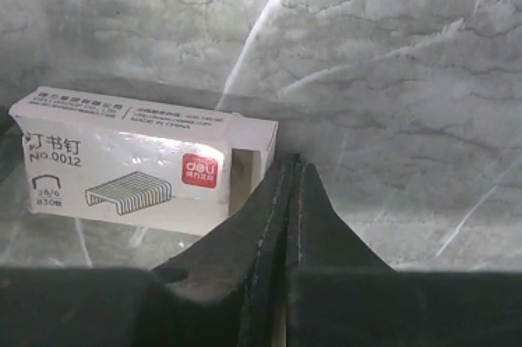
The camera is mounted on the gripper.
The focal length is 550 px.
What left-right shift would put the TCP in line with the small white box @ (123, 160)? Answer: Estimate: 41 mm left.
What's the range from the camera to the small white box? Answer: Depth: 133 mm.
